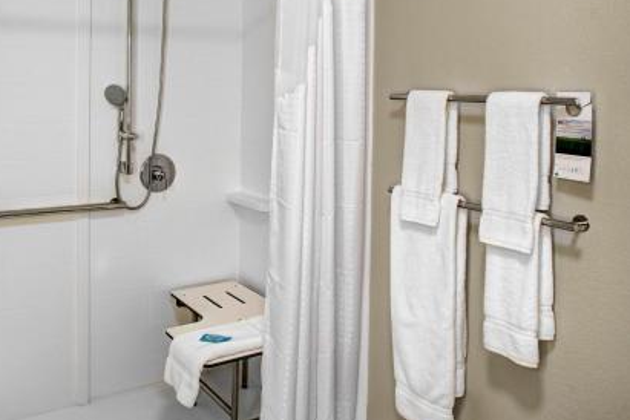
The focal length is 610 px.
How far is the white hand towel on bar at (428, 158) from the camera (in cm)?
177.7
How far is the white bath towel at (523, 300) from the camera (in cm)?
151.6
